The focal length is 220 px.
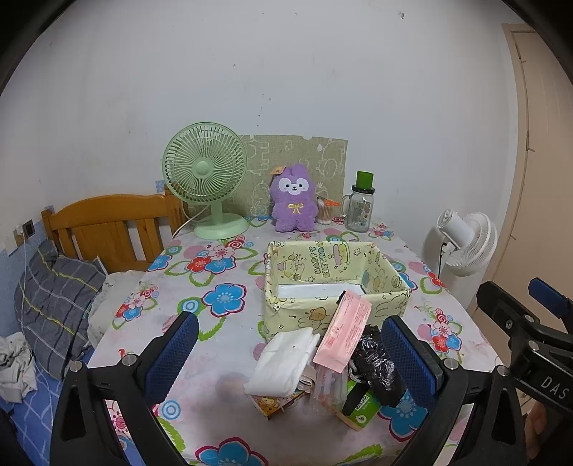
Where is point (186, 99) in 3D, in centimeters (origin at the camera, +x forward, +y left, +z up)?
(54.6, 34.0, 50.1)

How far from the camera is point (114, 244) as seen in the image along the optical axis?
733mm

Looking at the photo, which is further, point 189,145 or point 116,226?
point 116,226

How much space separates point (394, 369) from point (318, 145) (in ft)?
2.212

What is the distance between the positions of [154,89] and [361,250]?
829 mm

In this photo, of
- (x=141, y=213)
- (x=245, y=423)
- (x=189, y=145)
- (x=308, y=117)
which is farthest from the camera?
(x=141, y=213)

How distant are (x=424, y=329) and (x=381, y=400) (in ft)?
0.613

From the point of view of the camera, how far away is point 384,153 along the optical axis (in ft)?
2.259

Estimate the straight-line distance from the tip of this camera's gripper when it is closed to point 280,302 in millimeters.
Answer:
118

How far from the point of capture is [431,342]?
0.949ft

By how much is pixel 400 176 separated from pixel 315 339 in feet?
2.443

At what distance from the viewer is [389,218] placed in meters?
0.811

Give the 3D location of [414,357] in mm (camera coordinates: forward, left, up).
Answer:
(69, -50, -42)

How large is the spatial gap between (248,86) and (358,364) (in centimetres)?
76.2

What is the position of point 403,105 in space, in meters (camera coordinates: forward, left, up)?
(0.595, -0.420, 0.531)

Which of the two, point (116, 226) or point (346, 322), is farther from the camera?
point (116, 226)

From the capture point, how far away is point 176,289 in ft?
1.313

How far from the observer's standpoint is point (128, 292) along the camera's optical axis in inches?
18.83

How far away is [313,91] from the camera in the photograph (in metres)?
0.577

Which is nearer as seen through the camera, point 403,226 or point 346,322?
point 346,322

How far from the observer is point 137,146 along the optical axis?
0.594m

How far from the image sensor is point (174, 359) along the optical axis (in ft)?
0.251

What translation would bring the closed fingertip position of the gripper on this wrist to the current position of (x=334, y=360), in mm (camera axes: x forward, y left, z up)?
(88, -51, -87)

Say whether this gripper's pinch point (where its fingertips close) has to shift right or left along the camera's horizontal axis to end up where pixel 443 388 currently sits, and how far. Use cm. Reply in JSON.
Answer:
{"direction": "right", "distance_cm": 5.3}

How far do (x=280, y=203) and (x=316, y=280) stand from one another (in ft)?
1.033

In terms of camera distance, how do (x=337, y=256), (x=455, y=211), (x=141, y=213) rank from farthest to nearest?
(x=455, y=211)
(x=141, y=213)
(x=337, y=256)

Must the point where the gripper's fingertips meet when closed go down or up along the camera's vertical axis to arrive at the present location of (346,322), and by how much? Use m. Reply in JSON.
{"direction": "down", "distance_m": 0.046}
